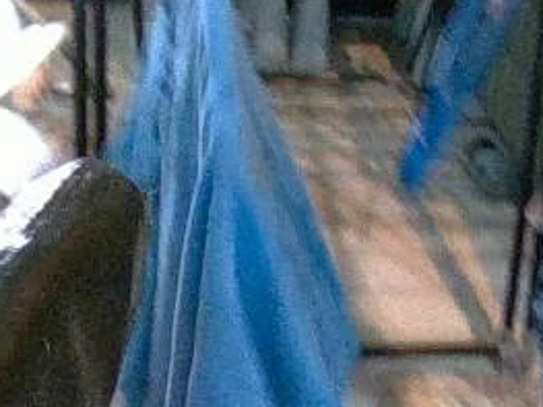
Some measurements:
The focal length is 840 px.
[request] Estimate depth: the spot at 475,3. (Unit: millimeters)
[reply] Depth: 892 millimeters.
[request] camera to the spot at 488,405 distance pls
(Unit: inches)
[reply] The camera is 41.5 inches from the spot at 488,405.
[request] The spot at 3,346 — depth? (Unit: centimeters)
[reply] Somewhere near 6.6 centimeters.
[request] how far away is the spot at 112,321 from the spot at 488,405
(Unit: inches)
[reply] I'd say 41.0 inches.
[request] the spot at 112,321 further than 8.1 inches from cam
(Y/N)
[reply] N.
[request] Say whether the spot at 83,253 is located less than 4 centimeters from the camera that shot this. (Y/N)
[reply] N.
